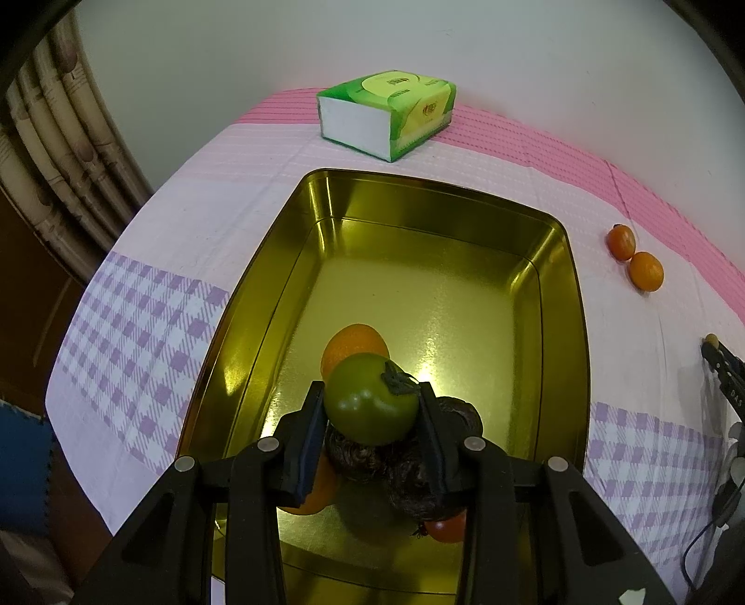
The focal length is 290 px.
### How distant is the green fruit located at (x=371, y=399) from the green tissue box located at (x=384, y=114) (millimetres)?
My estimate is 232 millimetres.

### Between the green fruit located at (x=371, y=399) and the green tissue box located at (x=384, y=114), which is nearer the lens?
The green fruit is nearer.

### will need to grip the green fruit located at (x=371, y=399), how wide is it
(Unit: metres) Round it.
0.04 metres or so.

